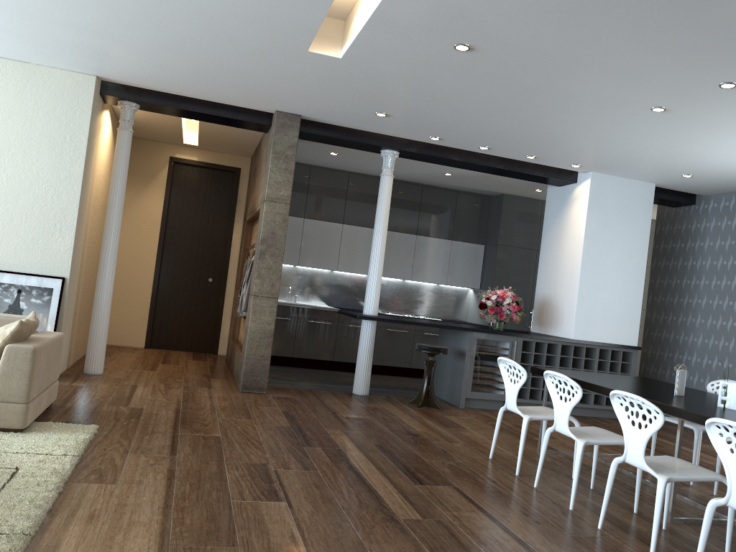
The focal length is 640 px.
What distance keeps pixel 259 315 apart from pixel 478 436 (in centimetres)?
255

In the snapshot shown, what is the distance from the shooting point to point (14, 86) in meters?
6.09

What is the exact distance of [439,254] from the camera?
33.2ft

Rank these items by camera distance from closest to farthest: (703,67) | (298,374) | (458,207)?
(703,67) → (298,374) → (458,207)

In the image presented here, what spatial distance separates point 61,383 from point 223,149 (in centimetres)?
439

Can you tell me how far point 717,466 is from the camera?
4.82m

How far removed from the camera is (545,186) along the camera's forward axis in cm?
905

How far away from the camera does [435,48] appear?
4565 mm

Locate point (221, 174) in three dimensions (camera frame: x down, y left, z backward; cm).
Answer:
(-152, 220, -954)

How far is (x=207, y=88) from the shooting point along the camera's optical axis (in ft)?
20.6

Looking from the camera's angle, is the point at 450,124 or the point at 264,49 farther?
the point at 450,124

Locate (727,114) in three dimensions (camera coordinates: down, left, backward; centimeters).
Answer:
(-132, -293, -520)

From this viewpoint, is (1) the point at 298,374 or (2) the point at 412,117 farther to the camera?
(1) the point at 298,374

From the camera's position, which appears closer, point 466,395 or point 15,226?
point 15,226

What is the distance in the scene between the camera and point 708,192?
26.7ft

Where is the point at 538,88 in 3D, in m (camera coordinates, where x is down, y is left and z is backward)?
(-1.51, -1.37, -5.13)

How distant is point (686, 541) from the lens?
145 inches

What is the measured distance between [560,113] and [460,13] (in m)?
2.09

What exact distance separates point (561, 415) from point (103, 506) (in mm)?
2822

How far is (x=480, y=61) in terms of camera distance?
15.4 feet

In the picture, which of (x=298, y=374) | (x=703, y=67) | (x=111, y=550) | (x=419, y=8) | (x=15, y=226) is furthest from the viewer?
(x=298, y=374)

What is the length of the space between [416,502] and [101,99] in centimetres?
534

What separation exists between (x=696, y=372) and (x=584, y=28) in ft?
19.0
